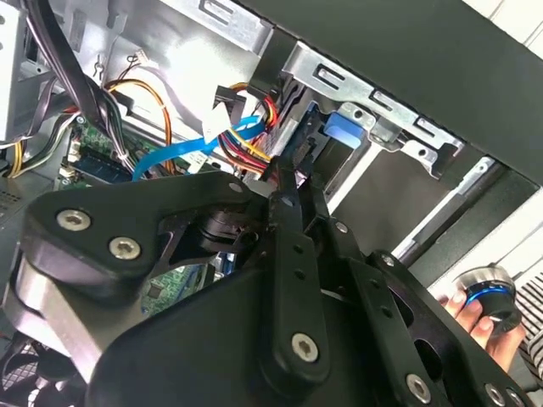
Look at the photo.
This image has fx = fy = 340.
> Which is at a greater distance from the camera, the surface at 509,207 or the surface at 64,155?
The surface at 64,155 is deeper.
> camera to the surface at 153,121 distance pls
It's roughly 12.0 inches from the lens.
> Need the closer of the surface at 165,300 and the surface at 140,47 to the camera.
The surface at 140,47, by the look of it.
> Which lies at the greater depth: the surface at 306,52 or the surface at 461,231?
It would be the surface at 461,231.
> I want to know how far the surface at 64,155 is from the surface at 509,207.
Approximately 14.1 inches.
